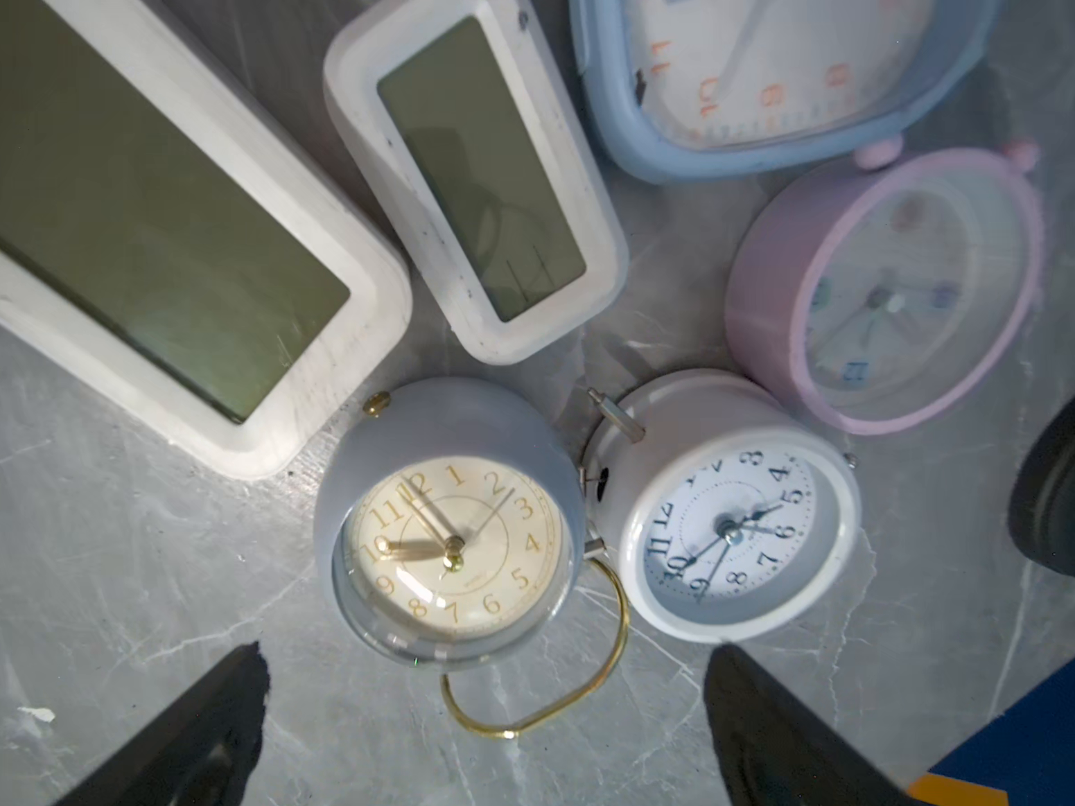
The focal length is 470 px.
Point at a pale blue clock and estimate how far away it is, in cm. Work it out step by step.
Position in the image: (773, 73)
Opposite edges: (585, 91), (947, 91)
Size in pixels = 947 - 585 = 362 px
Real size ~ 8.6 cm
Depth = focal length * real size / size in pixels = 470 * 8.6 / 362 = 11.2 cm
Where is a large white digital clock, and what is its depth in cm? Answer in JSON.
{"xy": [110, 215], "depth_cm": 10.0}
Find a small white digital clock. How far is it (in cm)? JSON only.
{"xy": [475, 188], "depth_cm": 12.2}
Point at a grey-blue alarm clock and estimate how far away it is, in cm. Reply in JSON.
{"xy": [453, 531], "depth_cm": 14.1}
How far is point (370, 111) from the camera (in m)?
0.11
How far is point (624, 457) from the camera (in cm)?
16.2
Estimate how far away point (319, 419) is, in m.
0.12
